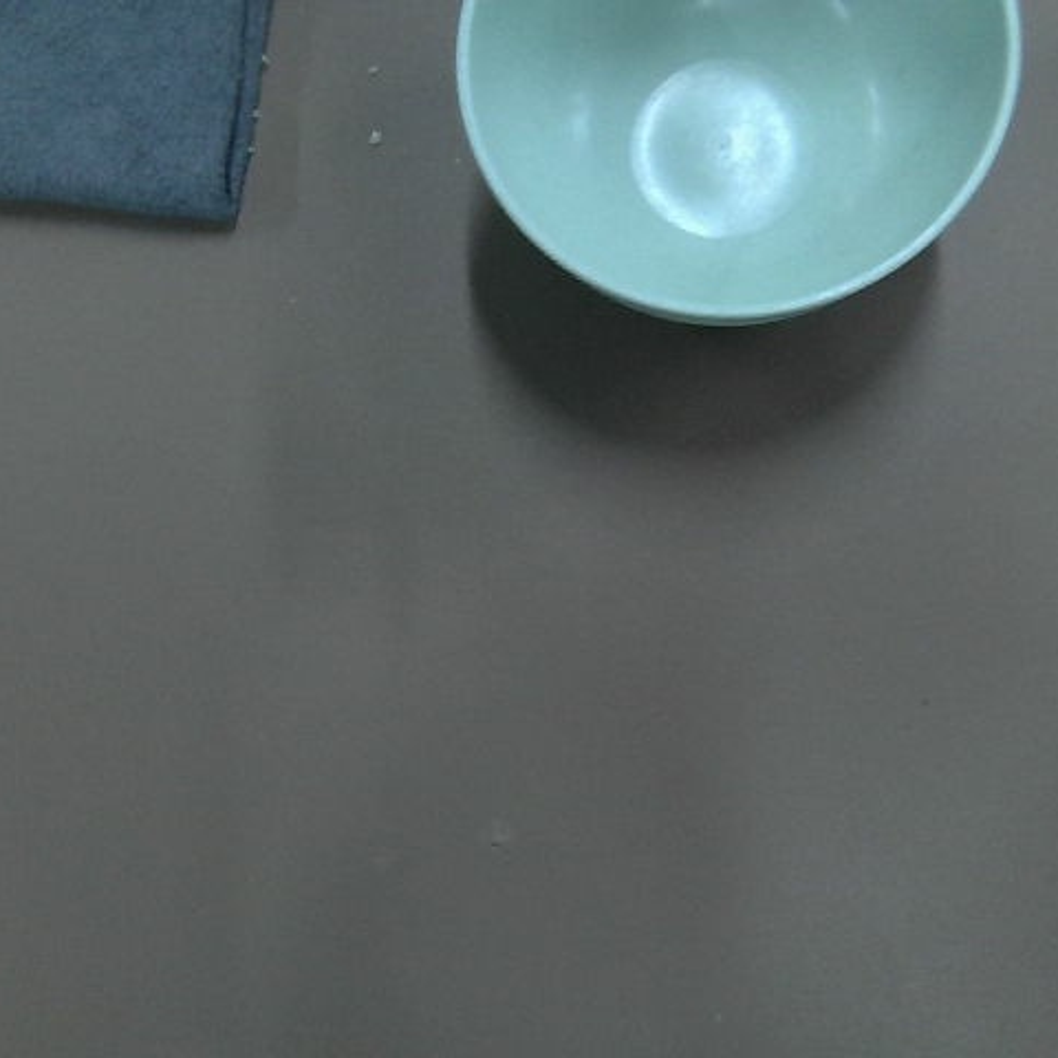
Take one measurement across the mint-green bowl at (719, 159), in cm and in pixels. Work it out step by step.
True size ≈ 12.1 cm
Edge pixels: (479, 162), (990, 162)
Apparent size = 990 - 479 = 511 px
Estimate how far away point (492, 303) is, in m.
0.302
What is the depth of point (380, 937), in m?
0.290
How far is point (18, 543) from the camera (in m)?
0.309
